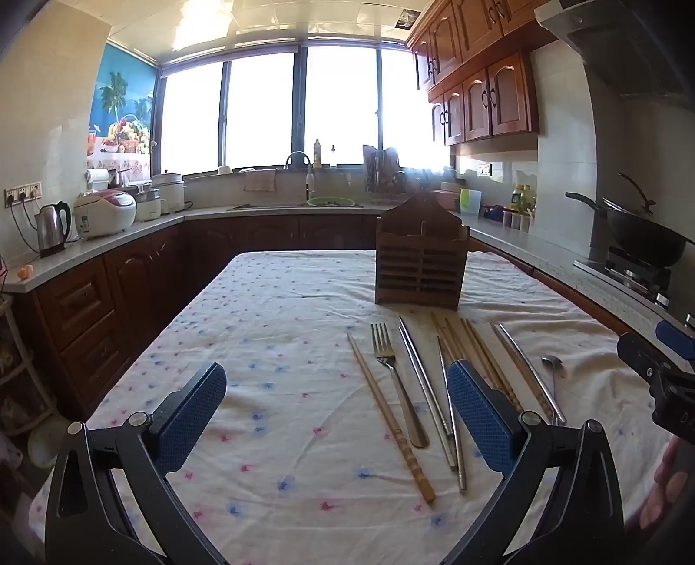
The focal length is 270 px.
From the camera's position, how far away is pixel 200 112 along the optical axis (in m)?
1.773

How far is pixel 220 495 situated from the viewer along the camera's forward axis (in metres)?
0.132

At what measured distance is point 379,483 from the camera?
15.1cm

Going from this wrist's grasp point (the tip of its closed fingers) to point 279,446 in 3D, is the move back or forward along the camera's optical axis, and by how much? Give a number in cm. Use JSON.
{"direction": "forward", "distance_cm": 5.2}

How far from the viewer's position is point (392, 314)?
0.397m

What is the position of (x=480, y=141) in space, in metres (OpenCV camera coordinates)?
(0.854, -0.840, 1.239)

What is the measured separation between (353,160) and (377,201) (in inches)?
18.96

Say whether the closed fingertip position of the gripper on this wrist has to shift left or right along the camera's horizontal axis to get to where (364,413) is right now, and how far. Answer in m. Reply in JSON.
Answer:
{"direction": "right", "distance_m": 0.027}

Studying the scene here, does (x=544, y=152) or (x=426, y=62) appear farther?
(x=426, y=62)

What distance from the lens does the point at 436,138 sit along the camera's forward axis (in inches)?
67.11

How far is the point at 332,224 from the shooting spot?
146.3 centimetres

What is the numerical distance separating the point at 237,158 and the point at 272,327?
6.903ft

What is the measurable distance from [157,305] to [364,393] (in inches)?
51.10

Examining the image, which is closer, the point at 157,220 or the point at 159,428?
the point at 159,428

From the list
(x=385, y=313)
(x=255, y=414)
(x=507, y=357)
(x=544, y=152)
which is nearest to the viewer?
(x=255, y=414)

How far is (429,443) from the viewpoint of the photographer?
7.13 inches

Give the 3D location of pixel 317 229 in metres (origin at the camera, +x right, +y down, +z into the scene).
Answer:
(-0.093, -0.310, 1.471)

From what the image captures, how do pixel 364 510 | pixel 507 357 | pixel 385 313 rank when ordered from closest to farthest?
pixel 364 510 → pixel 507 357 → pixel 385 313

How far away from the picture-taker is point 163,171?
6.325ft

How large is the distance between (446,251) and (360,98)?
2.079m

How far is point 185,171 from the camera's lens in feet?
6.417

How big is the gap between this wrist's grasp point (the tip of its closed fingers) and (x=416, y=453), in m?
0.124

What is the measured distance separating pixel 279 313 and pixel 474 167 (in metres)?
2.002

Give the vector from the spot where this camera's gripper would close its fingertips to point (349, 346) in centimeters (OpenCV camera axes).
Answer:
(1.8, 3.9, 19.0)

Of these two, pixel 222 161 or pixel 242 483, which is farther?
pixel 222 161

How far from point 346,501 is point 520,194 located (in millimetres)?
1562

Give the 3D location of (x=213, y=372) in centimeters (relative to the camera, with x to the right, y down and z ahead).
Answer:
(-4.7, 3.4, 9.3)
